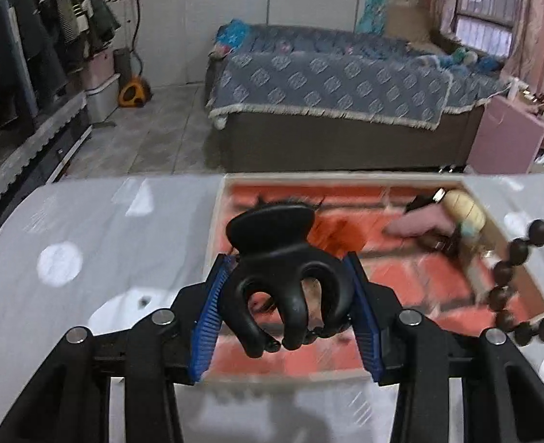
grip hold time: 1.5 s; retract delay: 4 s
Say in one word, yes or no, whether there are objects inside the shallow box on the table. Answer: Yes
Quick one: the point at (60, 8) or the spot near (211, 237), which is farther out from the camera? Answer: point at (60, 8)
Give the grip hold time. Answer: 1.5 s
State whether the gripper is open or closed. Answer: Nearly closed
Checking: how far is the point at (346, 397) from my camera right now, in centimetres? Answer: 19.7
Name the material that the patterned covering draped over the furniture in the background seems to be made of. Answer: Fabric
